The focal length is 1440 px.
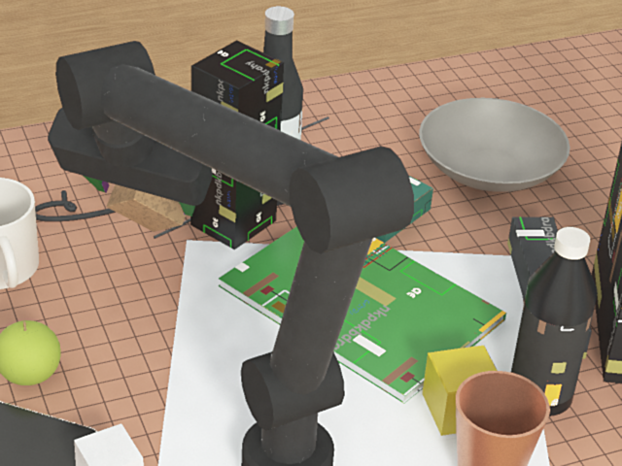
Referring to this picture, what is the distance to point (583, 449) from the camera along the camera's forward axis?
1.361m

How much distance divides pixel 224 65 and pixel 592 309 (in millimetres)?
446

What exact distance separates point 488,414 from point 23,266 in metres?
0.509

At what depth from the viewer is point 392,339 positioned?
4.753 ft

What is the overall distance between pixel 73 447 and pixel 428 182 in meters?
0.571

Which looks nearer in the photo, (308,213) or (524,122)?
(308,213)

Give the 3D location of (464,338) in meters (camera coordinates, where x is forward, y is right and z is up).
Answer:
(1.456, 0.154, -0.106)

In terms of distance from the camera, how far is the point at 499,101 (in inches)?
69.06

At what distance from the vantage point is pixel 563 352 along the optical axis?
133.9 cm

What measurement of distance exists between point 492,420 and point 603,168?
50.4 cm

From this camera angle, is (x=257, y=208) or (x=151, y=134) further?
(x=257, y=208)

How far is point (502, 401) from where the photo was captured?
1316 mm

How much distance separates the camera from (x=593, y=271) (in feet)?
5.110

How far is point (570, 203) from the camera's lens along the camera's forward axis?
1667 millimetres

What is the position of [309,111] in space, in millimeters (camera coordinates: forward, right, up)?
(1789, -2, 151)

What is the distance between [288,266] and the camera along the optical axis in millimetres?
1530

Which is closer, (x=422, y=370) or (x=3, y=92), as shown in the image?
(x=422, y=370)

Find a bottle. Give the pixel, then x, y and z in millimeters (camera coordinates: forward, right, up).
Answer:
(557, 320), at (1315, 225, -80)
